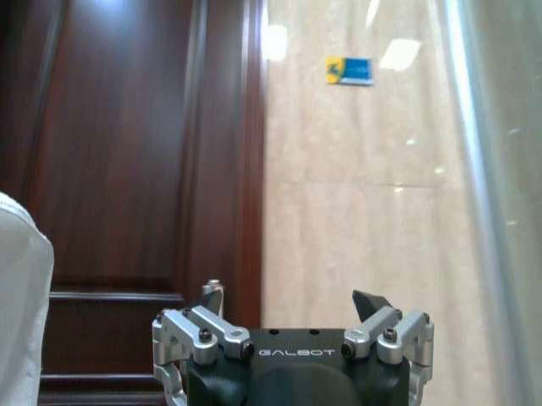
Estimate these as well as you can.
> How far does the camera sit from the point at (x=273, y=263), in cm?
56.6
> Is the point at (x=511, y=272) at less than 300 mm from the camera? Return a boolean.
False
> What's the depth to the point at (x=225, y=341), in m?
0.126
